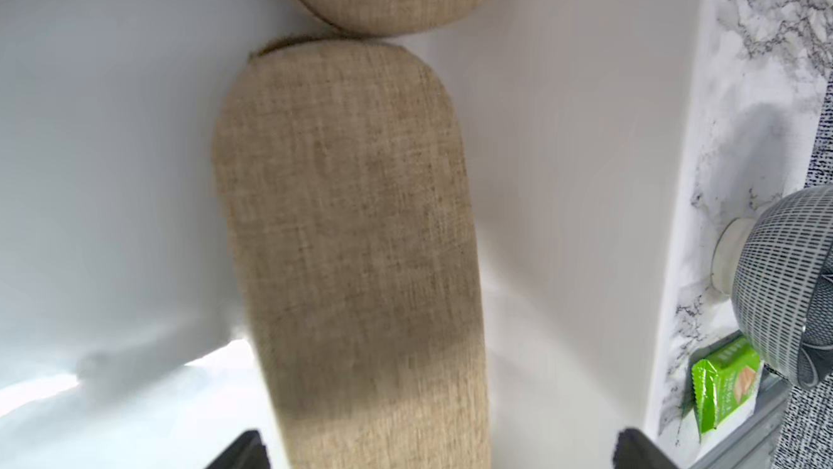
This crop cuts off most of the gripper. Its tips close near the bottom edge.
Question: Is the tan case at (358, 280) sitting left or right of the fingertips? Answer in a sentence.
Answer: Horizontally, the tan case at (358, 280) is offset from the gripper to the left.

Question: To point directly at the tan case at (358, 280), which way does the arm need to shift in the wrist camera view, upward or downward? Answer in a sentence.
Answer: To line up on the tan case at (358, 280), the camera view shows the gripper should go up.

